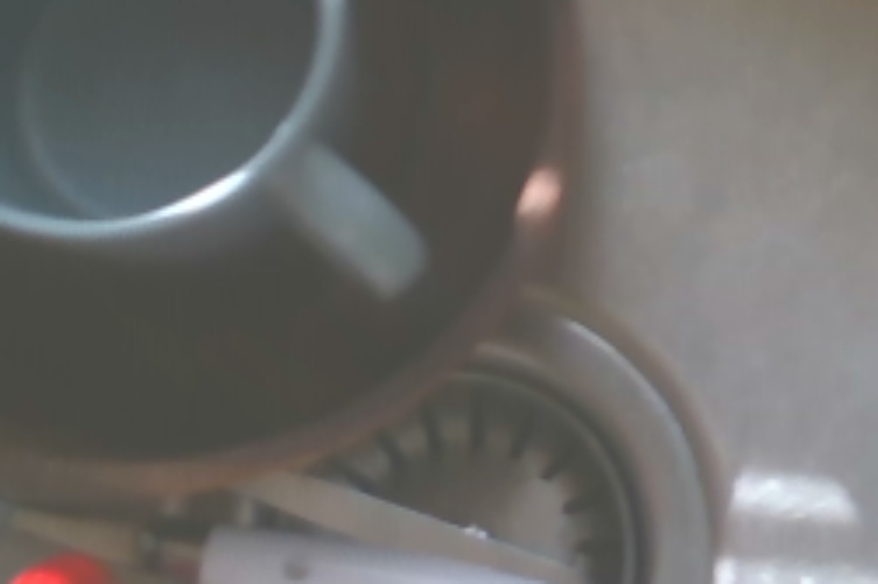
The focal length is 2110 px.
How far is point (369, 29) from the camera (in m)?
0.457
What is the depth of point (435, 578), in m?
0.444
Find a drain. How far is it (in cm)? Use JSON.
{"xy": [491, 456], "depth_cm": 48.5}
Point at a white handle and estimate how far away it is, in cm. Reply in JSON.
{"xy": [334, 208], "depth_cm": 38.6}
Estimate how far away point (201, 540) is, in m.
0.444
